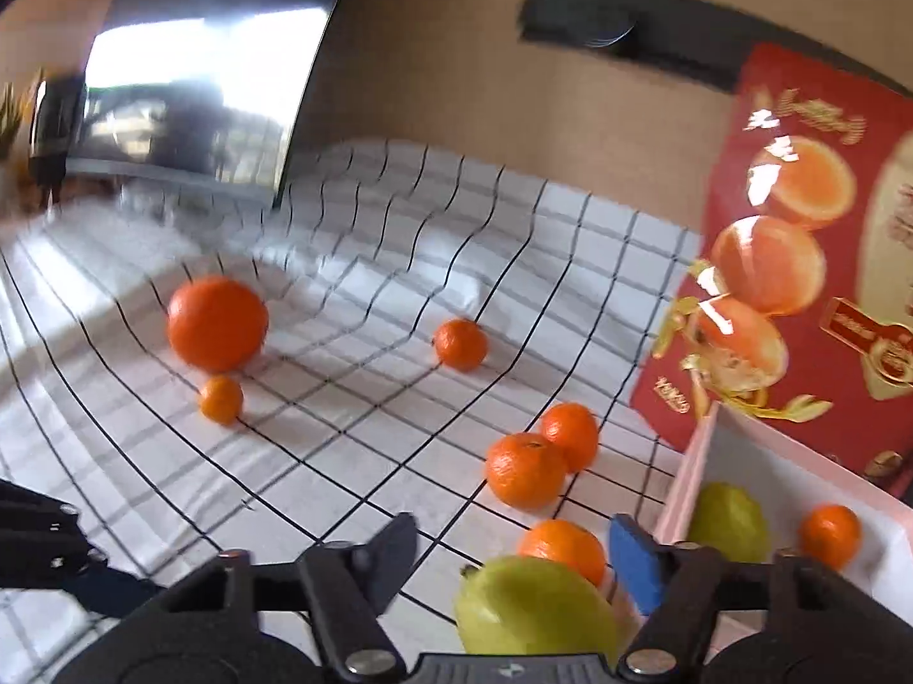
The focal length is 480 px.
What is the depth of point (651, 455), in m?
0.368
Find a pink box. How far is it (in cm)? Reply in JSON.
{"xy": [734, 447], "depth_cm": 31.8}
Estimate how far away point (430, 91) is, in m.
0.429
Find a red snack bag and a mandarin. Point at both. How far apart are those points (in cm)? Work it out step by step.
Red snack bag: pixel (833, 303), depth: about 27.0 cm
Mandarin: pixel (525, 468), depth: about 26.1 cm
Gap in the image plane: about 24.1 cm
Depth gap = 27.0 - 26.1 = 0.9 cm
Distance = sqrt(gap in the image plane^2 + depth gap^2) = sqrt(24.1^2 + 0.9^2) = 24.1 cm
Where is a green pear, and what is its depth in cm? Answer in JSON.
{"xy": [522, 605], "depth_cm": 16.0}
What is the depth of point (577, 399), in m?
0.410
